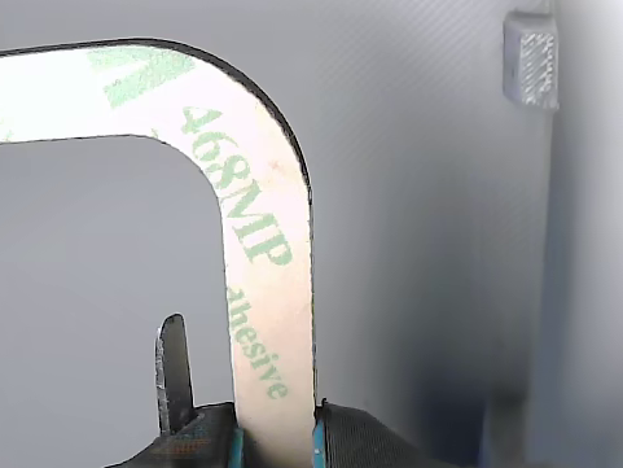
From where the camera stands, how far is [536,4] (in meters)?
0.143

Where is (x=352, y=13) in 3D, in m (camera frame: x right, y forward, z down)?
(0.007, 0.152, -0.039)

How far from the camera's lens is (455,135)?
156 mm

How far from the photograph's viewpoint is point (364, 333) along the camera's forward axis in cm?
17.5

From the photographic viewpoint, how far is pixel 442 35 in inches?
5.91

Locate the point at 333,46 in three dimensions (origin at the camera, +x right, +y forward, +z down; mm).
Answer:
(4, 155, -33)

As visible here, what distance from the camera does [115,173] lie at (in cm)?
17.3

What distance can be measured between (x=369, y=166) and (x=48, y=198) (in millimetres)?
67

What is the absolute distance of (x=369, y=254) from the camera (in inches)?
6.64

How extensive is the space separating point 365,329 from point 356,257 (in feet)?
0.051

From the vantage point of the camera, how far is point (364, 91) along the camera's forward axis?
157mm

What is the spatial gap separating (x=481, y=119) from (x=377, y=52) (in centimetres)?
2.2

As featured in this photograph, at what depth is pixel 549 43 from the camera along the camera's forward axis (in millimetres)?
125

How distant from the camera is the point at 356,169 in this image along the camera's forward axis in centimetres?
16.3

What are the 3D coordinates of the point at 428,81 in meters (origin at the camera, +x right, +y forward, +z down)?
(0.020, 0.153, -0.027)
